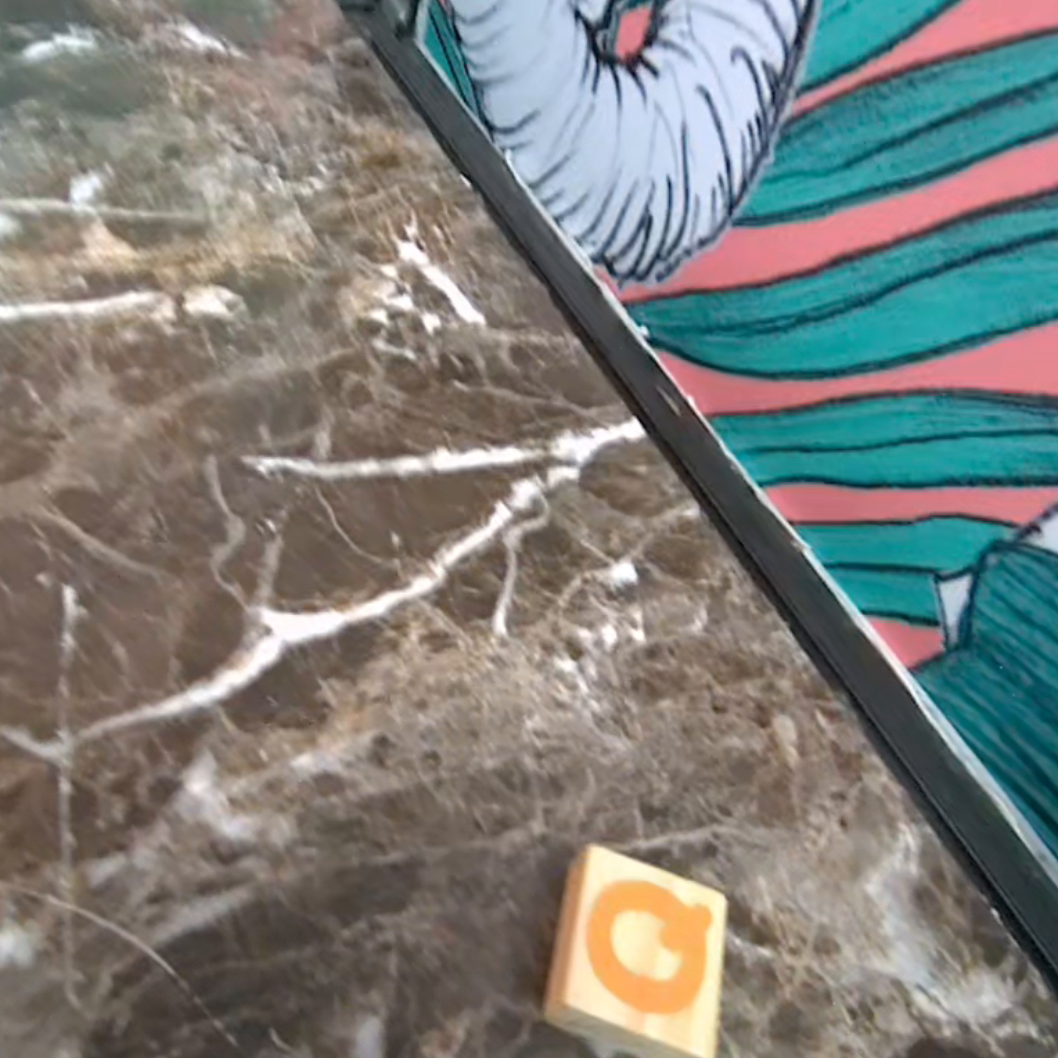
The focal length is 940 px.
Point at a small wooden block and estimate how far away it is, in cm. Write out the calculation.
Position in the image: (636, 972)
Opposite edges: (557, 943), (720, 973)
Span in pixels = √((720 − 557)² + (973 − 943)²) = 166 px
True span ≈ 3.2 cm
Distance = focal length × true span ÷ span in pixels = 940 × 3.2 ÷ 166 = 18.1 cm
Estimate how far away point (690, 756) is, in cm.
21.9
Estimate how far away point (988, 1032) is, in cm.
19.8
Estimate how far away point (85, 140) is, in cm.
29.3
